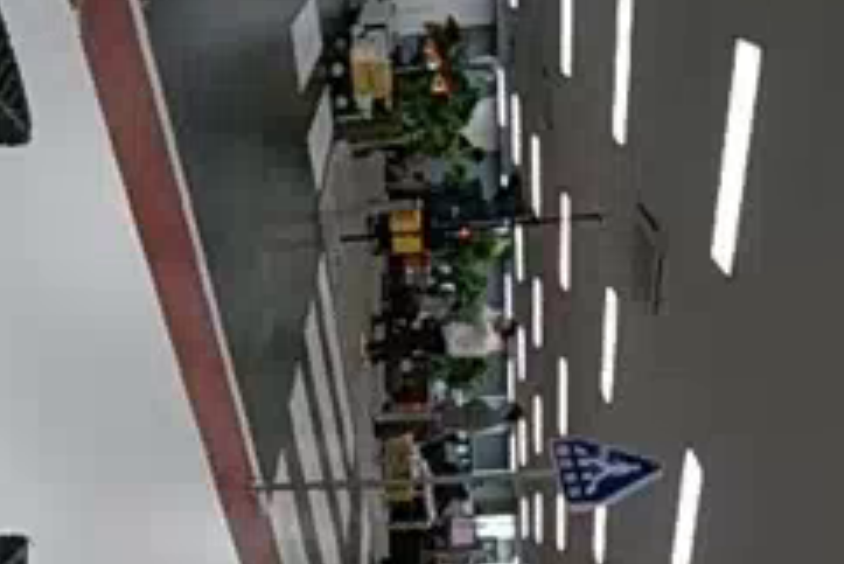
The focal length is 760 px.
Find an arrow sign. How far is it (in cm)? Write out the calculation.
Position in the image: (604, 474)
Edge pixels: (556, 479), (636, 453)
Size in pixels = sqrt((636 - 556)^2 + (479 - 453)^2) = 84 px
Physical size ≈ 40.7 cm
Distance = focal length * physical size / size in pixels = 760 * 40.7 / 84 = 368.2 cm
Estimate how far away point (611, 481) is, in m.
3.54
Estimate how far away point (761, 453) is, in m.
4.16
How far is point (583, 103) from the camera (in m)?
7.45
